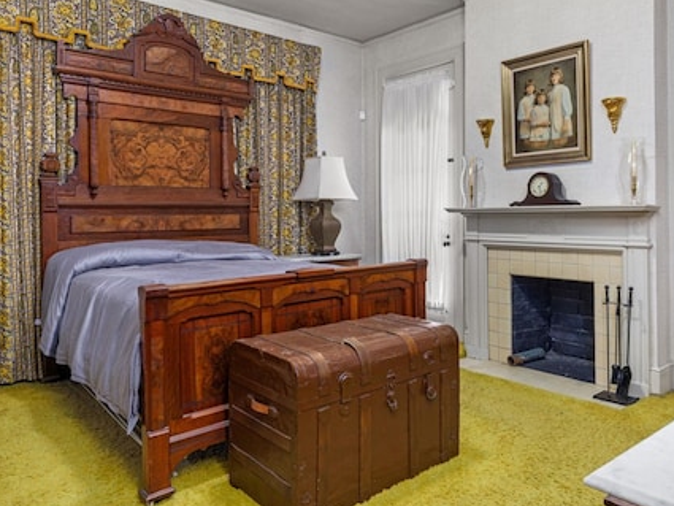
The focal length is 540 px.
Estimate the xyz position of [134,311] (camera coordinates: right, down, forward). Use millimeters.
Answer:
(-799, 227, 2258)

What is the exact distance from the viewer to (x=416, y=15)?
445 cm

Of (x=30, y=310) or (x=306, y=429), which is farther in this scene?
(x=30, y=310)

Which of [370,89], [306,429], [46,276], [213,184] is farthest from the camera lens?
[370,89]

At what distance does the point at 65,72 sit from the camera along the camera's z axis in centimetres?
368

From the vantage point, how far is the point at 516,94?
3656mm

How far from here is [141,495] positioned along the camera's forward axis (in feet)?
7.02

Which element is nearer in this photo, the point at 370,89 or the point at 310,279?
the point at 310,279

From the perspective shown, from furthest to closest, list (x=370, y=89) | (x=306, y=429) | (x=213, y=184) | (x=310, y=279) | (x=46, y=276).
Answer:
(x=370, y=89) > (x=213, y=184) > (x=46, y=276) > (x=310, y=279) > (x=306, y=429)

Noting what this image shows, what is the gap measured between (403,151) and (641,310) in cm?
247

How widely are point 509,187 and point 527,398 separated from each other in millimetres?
1484

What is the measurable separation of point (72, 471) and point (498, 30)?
11.9 feet

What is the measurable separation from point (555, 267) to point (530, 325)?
572 millimetres

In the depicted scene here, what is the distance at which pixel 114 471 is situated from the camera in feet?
7.84

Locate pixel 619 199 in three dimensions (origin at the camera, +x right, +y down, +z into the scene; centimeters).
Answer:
(173, -33, 315)

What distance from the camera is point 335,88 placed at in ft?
16.6

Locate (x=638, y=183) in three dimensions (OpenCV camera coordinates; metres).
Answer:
(1.76, -0.41, 3.00)

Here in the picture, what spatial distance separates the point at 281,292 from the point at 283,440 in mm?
692

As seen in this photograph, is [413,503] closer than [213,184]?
Yes

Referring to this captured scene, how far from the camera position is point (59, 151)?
3718 mm

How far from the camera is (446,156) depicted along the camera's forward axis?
443cm

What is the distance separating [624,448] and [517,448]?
1.58 feet

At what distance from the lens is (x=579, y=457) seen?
231 cm
